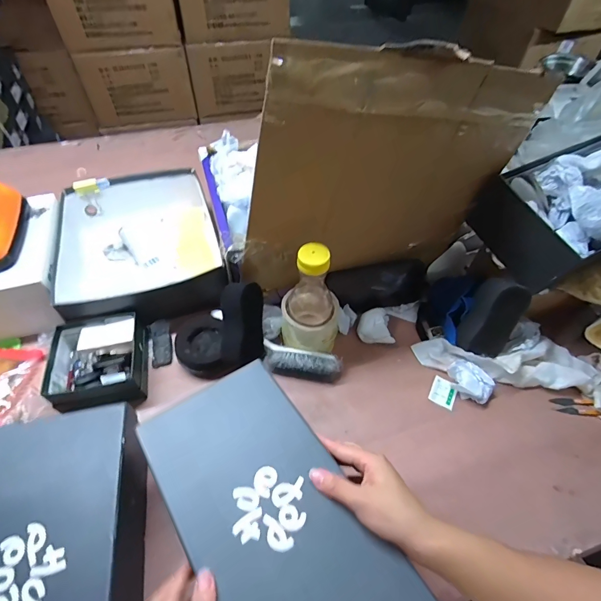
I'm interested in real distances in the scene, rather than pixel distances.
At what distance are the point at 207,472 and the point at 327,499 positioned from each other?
0.120 meters

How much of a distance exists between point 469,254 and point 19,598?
2.472 feet

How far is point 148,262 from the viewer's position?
66.1cm

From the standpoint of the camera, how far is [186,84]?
1.759 meters

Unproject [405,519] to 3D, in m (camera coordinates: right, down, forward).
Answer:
(0.091, 0.193, 0.302)

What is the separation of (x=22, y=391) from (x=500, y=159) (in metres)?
0.748

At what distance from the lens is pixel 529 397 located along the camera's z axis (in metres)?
0.518

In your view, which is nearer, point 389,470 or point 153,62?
point 389,470

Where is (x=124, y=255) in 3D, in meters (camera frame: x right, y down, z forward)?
(-0.341, -0.085, 0.681)

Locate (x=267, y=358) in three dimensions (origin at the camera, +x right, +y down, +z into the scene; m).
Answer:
(-0.053, 0.093, 0.544)

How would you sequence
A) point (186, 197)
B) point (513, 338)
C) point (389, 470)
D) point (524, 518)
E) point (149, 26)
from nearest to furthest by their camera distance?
point (389, 470) < point (524, 518) < point (513, 338) < point (186, 197) < point (149, 26)

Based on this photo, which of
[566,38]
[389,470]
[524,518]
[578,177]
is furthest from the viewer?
[566,38]

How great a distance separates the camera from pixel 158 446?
13.73 inches

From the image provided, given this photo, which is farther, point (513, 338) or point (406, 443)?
point (513, 338)

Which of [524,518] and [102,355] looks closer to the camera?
[524,518]

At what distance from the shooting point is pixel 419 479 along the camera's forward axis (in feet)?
1.457

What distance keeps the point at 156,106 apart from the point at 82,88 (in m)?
0.328

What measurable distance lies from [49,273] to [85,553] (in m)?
0.402

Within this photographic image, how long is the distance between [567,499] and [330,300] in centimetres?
38.7

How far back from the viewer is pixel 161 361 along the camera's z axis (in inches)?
21.38

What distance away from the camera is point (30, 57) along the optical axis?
156.7cm

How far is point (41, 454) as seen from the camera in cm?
37.2

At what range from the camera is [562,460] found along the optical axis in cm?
46.3
